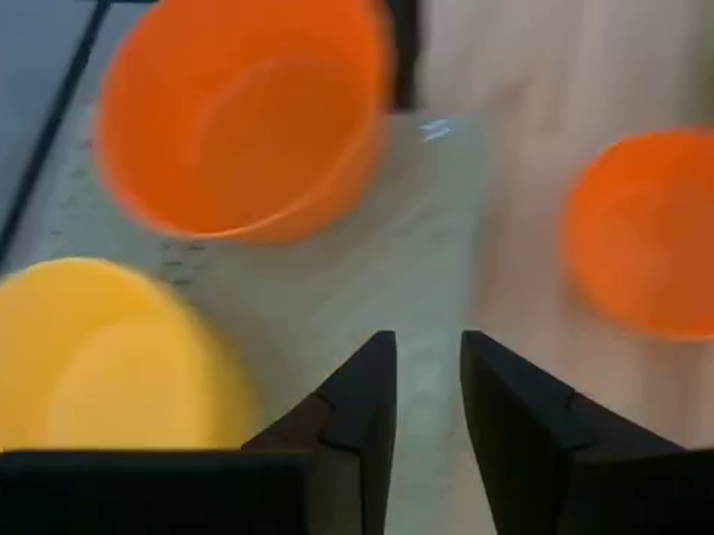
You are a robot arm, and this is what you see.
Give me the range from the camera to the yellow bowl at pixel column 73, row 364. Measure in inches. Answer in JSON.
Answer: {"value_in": 9.5}
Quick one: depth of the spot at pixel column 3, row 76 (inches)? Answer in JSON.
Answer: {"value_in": 78.0}
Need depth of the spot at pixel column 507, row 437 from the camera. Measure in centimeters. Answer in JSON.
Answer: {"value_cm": 7.5}
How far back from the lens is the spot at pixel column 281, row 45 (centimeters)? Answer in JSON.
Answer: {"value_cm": 23.3}
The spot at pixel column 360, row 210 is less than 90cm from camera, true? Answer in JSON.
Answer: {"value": true}
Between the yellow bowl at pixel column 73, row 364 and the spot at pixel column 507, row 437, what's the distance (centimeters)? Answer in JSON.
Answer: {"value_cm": 23.3}
